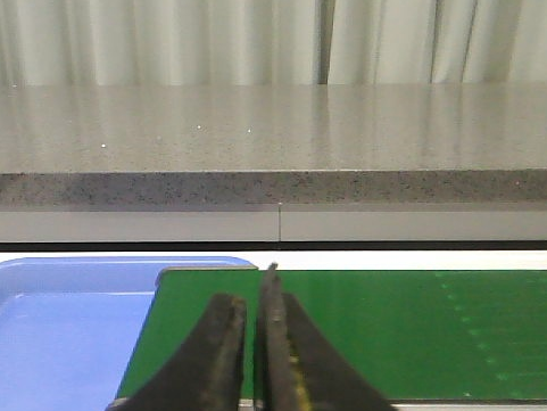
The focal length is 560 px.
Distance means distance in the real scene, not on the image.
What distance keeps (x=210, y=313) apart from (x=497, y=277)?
0.38m

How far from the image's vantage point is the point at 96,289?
533mm

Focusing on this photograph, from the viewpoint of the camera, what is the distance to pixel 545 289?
0.41 meters

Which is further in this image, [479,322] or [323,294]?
[323,294]

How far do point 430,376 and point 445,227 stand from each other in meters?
0.33

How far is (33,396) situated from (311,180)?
0.34m

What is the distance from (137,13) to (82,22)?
0.366ft

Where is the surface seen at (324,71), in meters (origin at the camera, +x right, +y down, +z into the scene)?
(0.107, -0.280, 1.167)

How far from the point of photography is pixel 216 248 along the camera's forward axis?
638 mm

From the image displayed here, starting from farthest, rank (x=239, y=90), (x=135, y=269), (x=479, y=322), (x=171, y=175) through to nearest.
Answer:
(x=239, y=90) > (x=171, y=175) > (x=135, y=269) > (x=479, y=322)

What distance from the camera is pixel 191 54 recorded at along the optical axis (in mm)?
1135

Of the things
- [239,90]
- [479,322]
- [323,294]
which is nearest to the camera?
[479,322]

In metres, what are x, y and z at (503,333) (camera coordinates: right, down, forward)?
(0.146, 0.081, 0.363)

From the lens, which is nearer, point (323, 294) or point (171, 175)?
point (323, 294)

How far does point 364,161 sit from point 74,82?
791mm

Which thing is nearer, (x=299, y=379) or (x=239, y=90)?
(x=299, y=379)

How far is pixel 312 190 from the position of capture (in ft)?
1.99

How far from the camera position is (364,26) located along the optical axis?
1.14 m

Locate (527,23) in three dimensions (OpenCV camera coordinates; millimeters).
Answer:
(510, -367, 1148)

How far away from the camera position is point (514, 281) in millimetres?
426

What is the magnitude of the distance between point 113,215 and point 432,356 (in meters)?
0.40

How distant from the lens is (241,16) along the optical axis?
3.575 feet

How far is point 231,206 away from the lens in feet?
2.02
